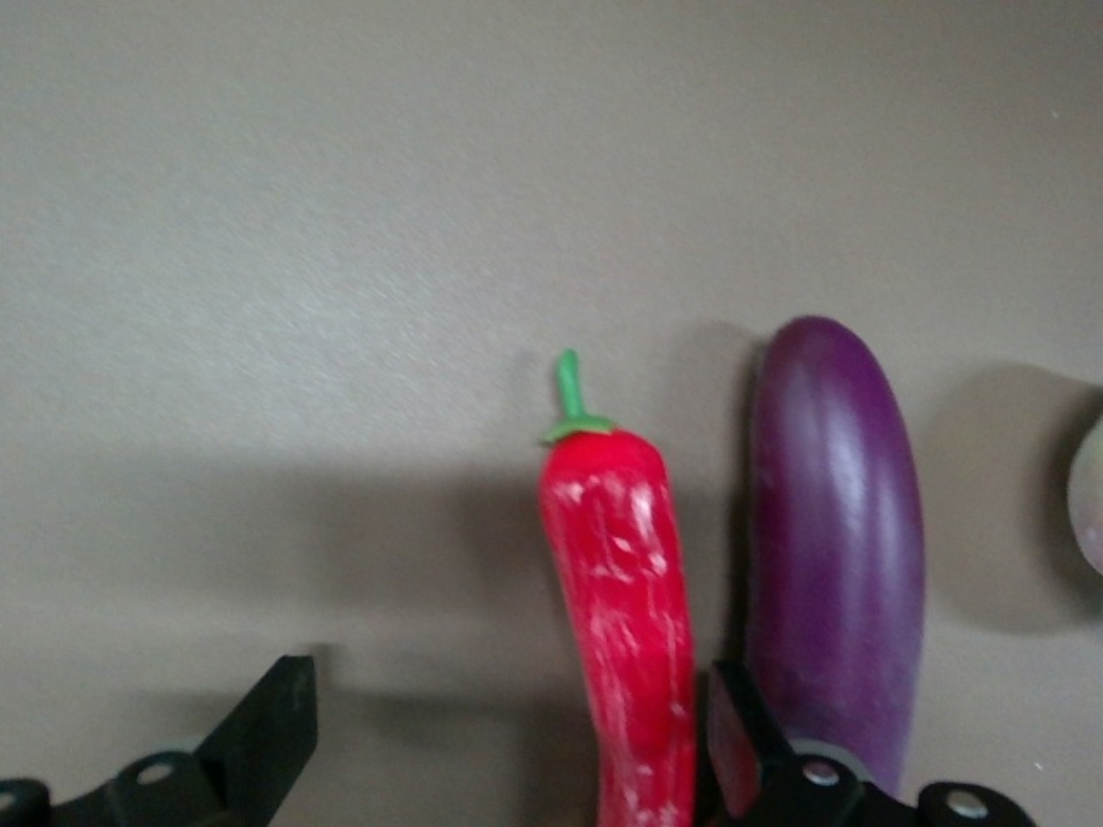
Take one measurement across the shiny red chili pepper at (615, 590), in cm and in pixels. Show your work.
Physical size ≈ 2.7 cm
Edges: (564, 599), (682, 579)
Size in the image = √((682 - 564)² + (599 - 579)²) = 120 px
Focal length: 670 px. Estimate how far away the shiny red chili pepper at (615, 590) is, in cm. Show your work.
Distance = focal length × physical size / size in the image = 670 × 2.7 / 120 = 15.1 cm
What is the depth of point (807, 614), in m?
0.15
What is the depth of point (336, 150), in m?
0.16
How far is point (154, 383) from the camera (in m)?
0.15
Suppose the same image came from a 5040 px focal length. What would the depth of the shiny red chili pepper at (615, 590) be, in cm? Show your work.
Distance = focal length × physical size / size in the image = 5040 × 2.7 / 120 = 113.4 cm
